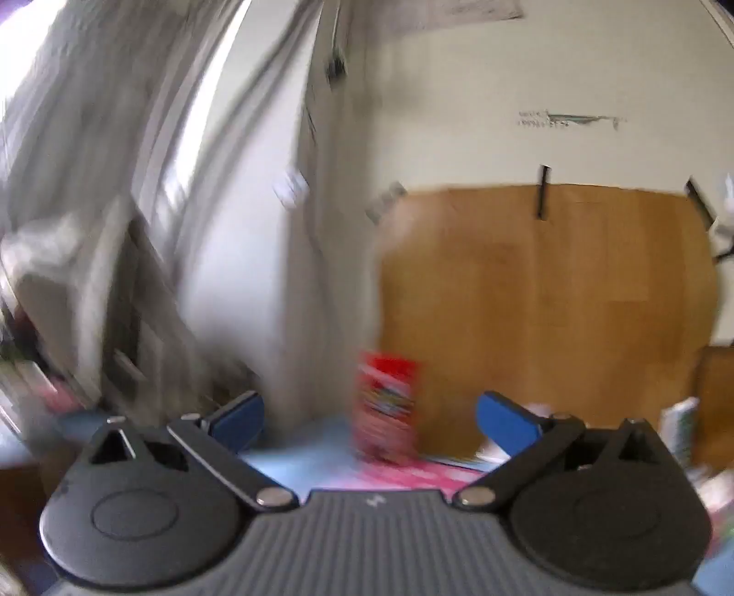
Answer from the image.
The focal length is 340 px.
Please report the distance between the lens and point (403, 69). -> 74.5 cm
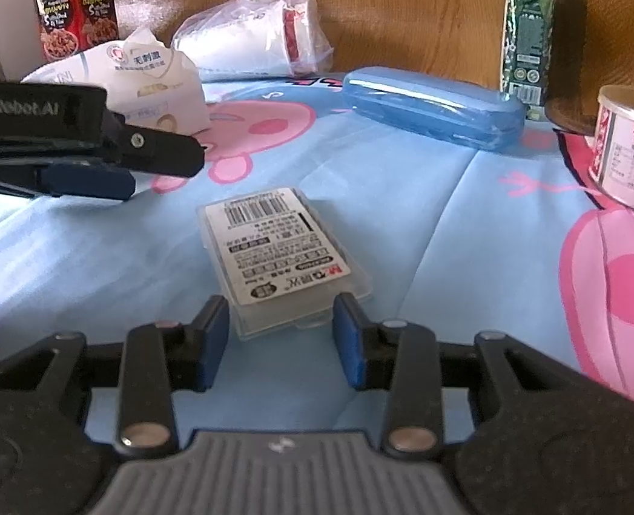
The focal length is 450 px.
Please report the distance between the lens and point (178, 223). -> 23.9 cm
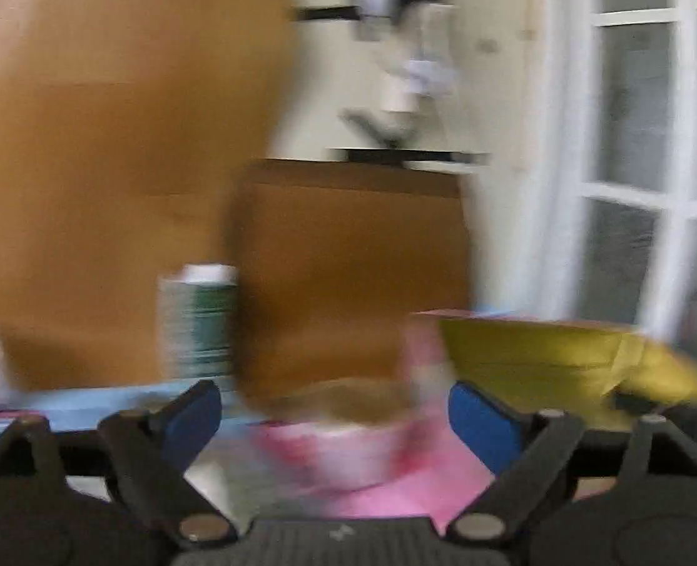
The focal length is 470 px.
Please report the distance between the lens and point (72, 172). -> 42.1 cm
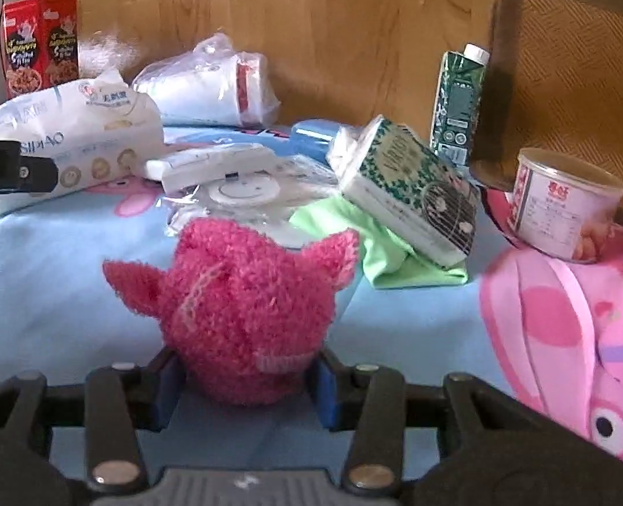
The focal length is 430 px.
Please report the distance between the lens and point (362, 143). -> 23.0 cm
